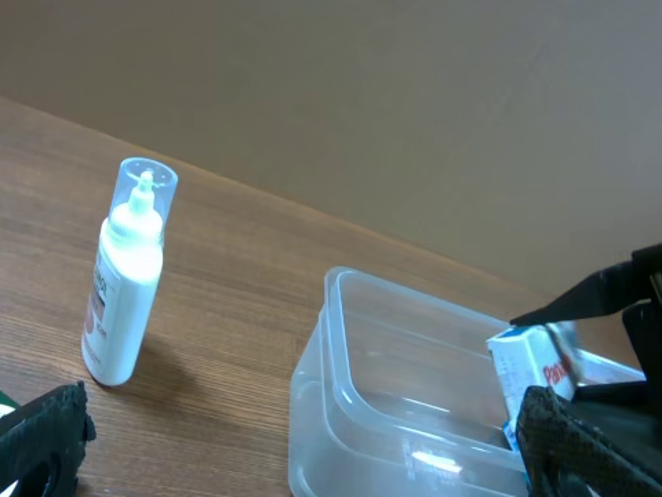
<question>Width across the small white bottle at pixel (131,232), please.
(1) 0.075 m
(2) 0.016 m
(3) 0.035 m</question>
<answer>3</answer>
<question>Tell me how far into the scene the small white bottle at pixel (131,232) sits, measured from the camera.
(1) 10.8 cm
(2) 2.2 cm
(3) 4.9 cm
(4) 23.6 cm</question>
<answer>4</answer>
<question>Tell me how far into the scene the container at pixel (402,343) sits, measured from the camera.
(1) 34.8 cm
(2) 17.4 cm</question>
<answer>1</answer>
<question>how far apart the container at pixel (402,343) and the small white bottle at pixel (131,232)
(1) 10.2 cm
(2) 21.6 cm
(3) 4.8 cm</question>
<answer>2</answer>
